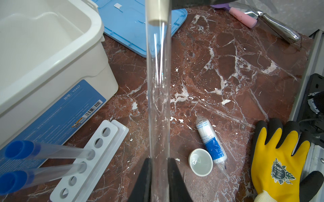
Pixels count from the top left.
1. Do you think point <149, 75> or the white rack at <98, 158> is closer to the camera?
point <149, 75>
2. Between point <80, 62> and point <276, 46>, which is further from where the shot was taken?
point <276, 46>
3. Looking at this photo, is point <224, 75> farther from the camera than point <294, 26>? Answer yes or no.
no
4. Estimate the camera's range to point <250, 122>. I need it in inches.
11.4 inches
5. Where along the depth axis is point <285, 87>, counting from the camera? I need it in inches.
13.0 inches
